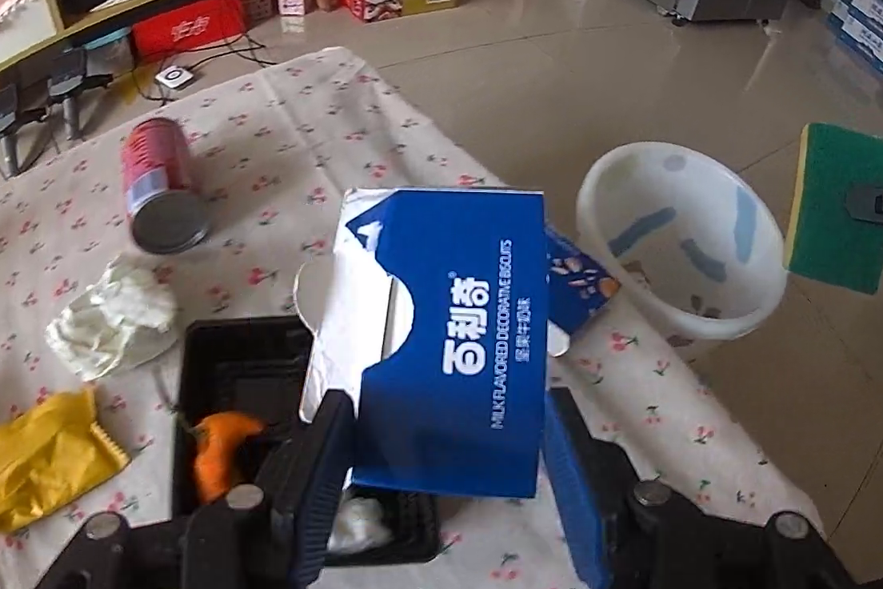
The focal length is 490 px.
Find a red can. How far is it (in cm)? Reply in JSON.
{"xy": [161, 192], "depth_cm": 24.1}
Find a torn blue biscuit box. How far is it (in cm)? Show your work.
Location: (423, 311)
Edges: (315, 338), (546, 344)
Size in the image = √((546 - 315)² + (344 - 338)²) = 231 px
Real size ≈ 6.5 cm
Distance = focal length · real size / size in the image = 490 · 6.5 / 231 = 13.8 cm
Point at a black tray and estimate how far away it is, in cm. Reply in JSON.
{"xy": [245, 366], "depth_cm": 23.1}
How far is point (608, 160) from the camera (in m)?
0.381
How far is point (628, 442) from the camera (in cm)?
23.3
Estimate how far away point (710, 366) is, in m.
0.629
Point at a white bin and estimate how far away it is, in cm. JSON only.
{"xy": [685, 235], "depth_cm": 45.7}
